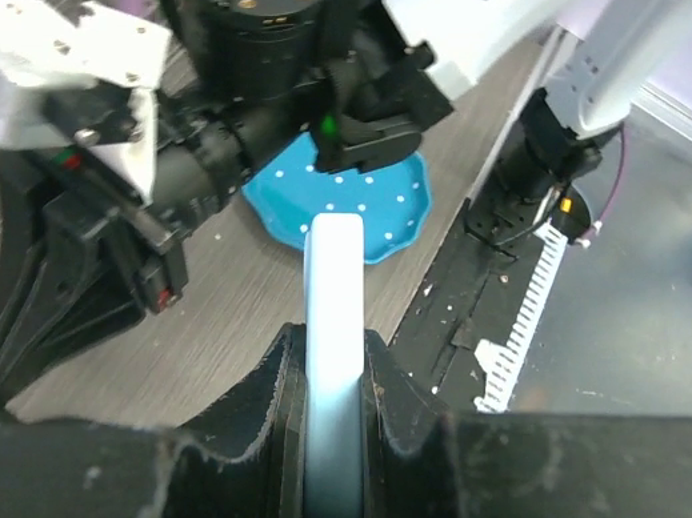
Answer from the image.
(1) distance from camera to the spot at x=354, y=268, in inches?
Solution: 4.4 in.
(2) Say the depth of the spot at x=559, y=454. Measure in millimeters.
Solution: 32 mm.
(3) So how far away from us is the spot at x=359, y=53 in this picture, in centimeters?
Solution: 26.5 cm.
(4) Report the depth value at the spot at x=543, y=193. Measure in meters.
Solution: 0.583 m.
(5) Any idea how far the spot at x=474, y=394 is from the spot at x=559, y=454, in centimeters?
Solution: 48.6 cm.
